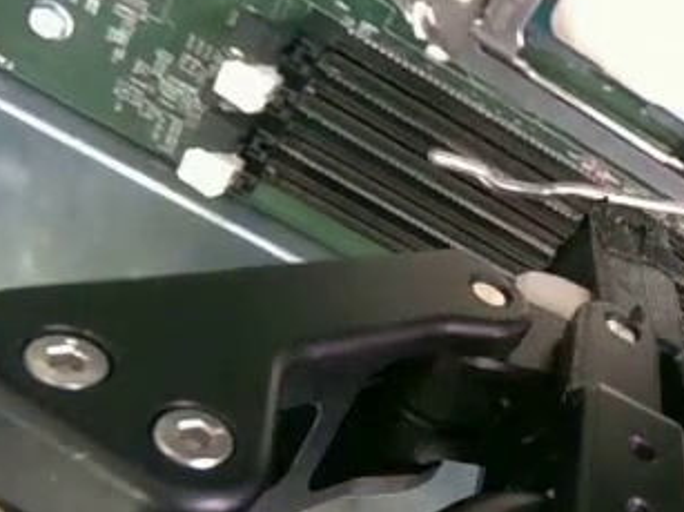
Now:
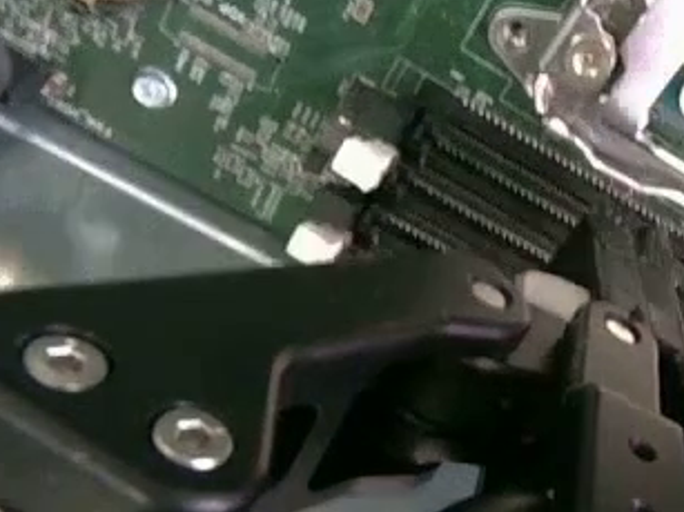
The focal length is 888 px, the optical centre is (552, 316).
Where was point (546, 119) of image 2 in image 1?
[427, 46]
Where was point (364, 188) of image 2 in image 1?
[248, 111]
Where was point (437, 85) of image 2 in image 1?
[324, 15]
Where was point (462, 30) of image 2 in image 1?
out of view
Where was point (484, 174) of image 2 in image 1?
[372, 103]
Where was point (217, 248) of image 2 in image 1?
[117, 178]
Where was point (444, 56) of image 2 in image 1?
out of view
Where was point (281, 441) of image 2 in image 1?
on the gripper
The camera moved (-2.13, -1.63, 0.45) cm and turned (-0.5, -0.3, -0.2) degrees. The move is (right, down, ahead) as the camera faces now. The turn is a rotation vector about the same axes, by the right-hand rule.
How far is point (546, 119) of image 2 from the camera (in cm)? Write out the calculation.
Match in image 1: (427, 46)
Lens distortion: small
Corrected for the turn = (427, 46) rotated by (0.5, 0.3, 0.2) degrees = (432, 37)
Disparity in x = 432 - 546 = -114 px
Pixels from centre = 432 - 552 = -120 px
Depth = (focal length * move right - pixels from centre * move ahead) / disparity = (888 * (-2.13) - (-120) * 0.45) / (-114) = (-1891.44 - (-54)) / (-114) = -1837.44 / (-114) = 16.1 cm
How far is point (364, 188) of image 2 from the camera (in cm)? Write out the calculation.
Match in image 1: (248, 111)
Lens distortion: small
Corrected for the turn = (248, 111) rotated by (0.5, 0.3, 0.2) degrees = (253, 102)
Disparity in x = 253 - 364 = -111 px
Pixels from centre = 253 - 552 = -299 px
Depth = (focal length * move right - pixels from centre * move ahead) / disparity = (888 * (-2.13) - (-299) * 0.45) / (-111) = (-1891.44 - (-134.55)) / (-111) = -1756.89 / (-111) = 15.8 cm
